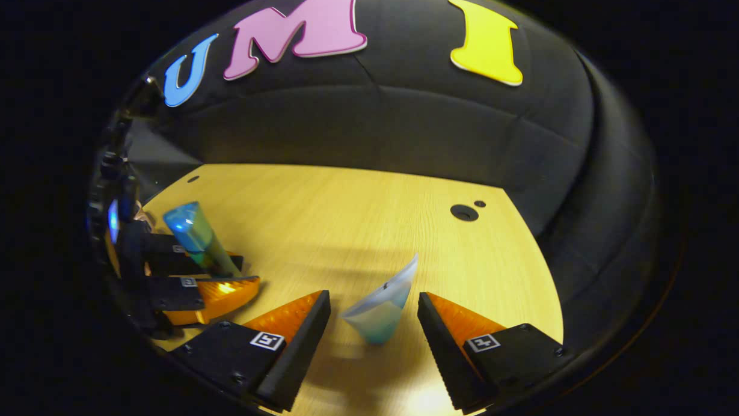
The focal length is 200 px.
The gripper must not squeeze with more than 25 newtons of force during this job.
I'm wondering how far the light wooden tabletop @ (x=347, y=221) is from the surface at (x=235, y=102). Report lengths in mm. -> about 469 millimeters
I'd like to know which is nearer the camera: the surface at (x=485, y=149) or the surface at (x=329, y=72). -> the surface at (x=329, y=72)
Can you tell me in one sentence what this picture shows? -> A fisheye view shows a two-fingered gripper over a light wooden table with a pale white-and-teal item between its jaws, a blue-green object to the left, and colourful letters on a dark padded surface behind.
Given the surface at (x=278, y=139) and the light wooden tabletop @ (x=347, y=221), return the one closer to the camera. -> the light wooden tabletop @ (x=347, y=221)
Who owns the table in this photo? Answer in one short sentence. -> I can't tell who owns it from the photo.
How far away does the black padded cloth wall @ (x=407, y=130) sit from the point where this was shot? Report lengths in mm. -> about 370 millimeters
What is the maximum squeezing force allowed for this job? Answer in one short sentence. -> The maximum squeezing force allowed is 25 newtons.
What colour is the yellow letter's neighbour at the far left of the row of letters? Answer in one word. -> Blue
